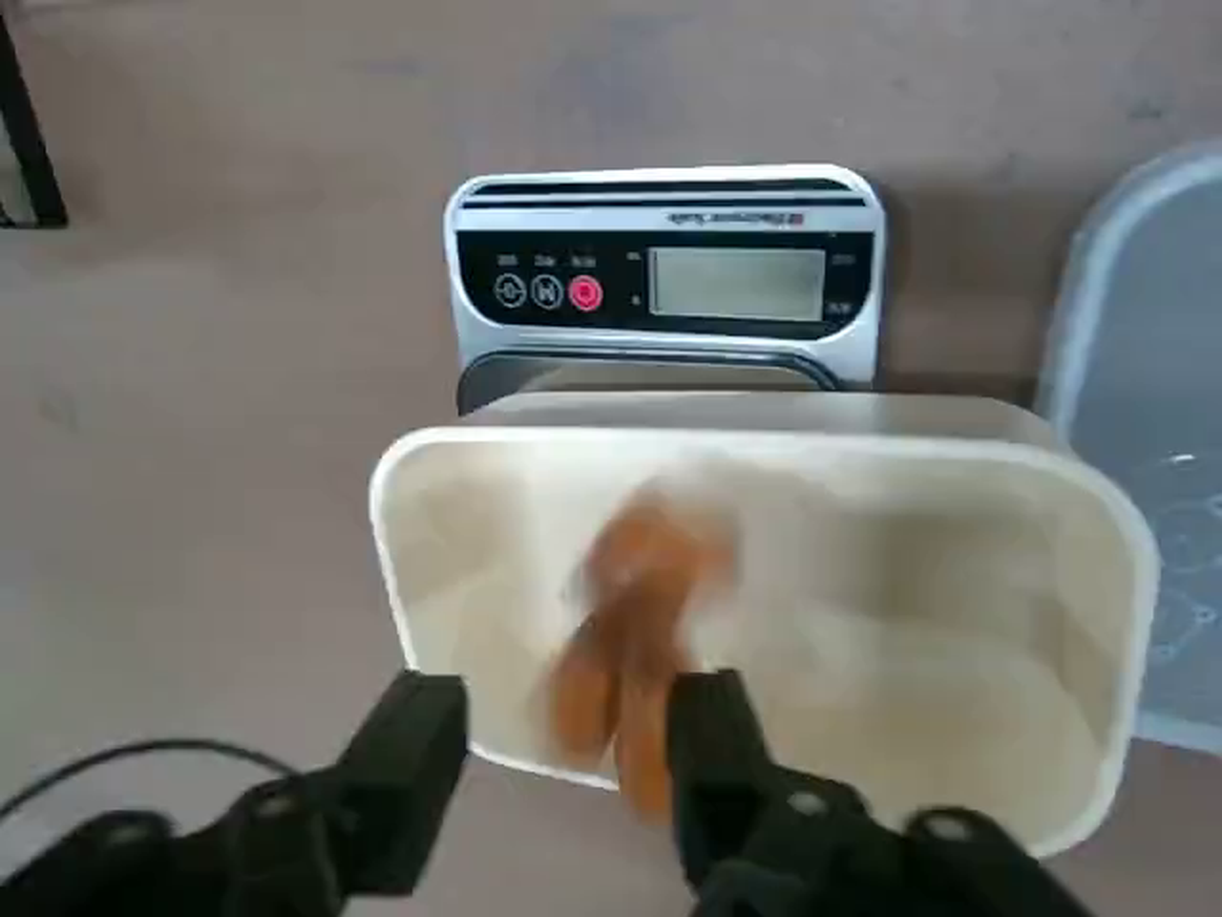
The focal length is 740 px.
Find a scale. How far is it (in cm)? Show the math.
Position in the image: (707, 277)
Endpoints: (450, 295), (883, 270)
Span in the image = sqrt((883 - 450)**2 + (295 - 270)**2) = 434 px
Physical span ~ 14.9 cm
Depth = focal length * physical span / span in the image = 740 * 14.9 / 434 = 25.4 cm
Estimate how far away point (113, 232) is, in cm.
33.7
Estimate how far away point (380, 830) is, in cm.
9.9
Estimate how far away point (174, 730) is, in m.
0.500
